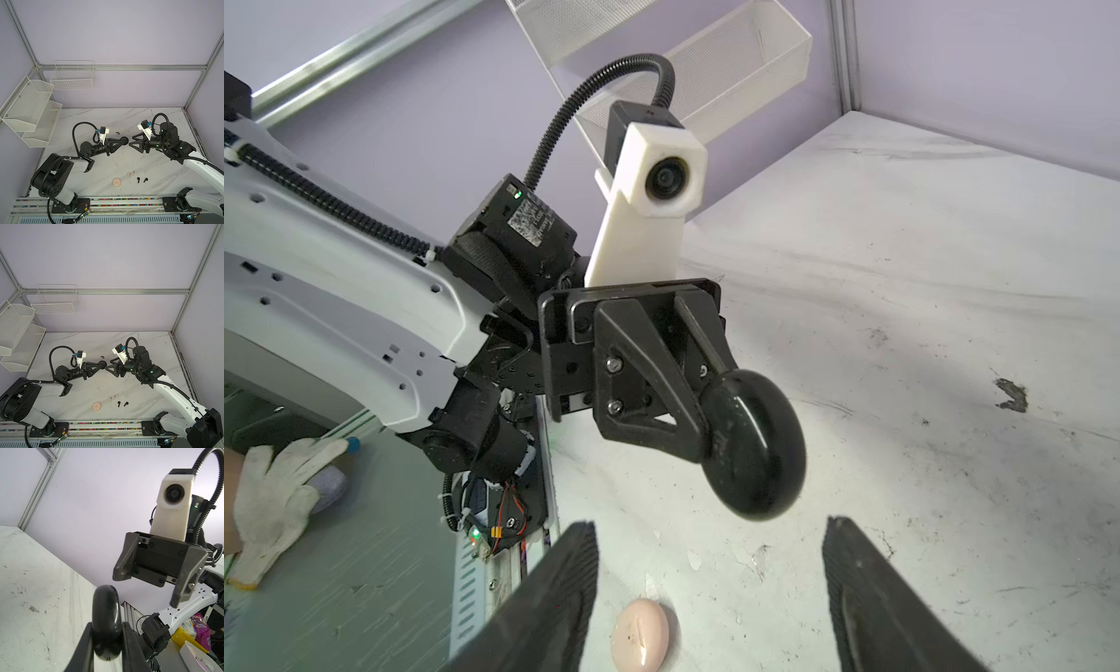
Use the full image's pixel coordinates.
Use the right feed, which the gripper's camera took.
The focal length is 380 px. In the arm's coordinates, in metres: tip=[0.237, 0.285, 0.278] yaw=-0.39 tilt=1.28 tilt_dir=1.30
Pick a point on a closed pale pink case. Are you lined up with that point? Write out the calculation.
Closed pale pink case: pixel (641, 634)
Spot straight below the gripper: (833, 662)
Error right in the image ≈ -0.143 m
Error up in the image ≈ 0.020 m
Image right, in the arm's axes = (cos(yaw), sin(yaw)) = (cos(-0.39), sin(-0.39)) = (0.925, -0.380)
Image up, in the arm's axes = (-sin(yaw), cos(yaw)) = (0.380, 0.925)
Move = error right × image right + error up × image up = -0.143 × (0.925, -0.380) + 0.020 × (0.380, 0.925) = (-0.125, 0.073) m
Goal = tip + move = (0.237, 0.285) + (-0.125, 0.073) = (0.112, 0.358) m
Length of the move = √((-0.125)² + 0.073²) = 0.145 m
Lined up (within 0.02 m)? 0.145 ≥ 0.02, so no
